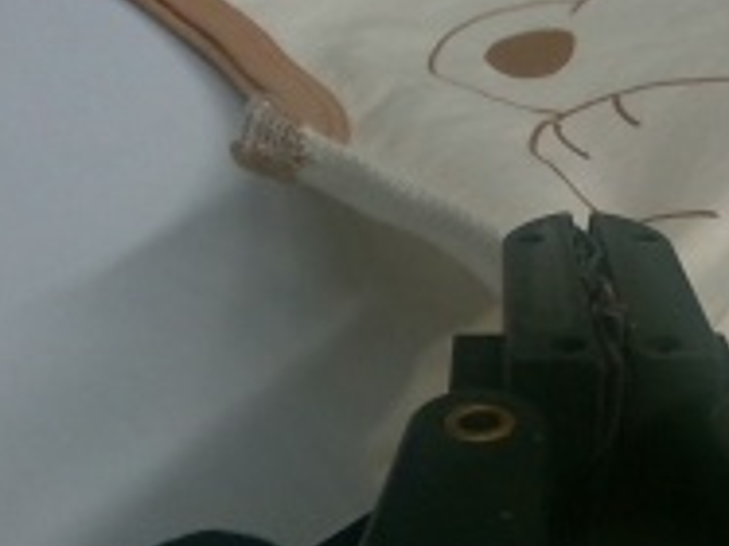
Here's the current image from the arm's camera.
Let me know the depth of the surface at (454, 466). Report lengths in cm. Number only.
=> 6.8
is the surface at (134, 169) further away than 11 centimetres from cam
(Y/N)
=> Y
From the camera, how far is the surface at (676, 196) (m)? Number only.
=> 0.146
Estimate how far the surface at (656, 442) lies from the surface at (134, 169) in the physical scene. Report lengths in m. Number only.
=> 0.146
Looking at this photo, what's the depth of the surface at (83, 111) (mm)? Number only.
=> 202
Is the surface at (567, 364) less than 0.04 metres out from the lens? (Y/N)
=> N
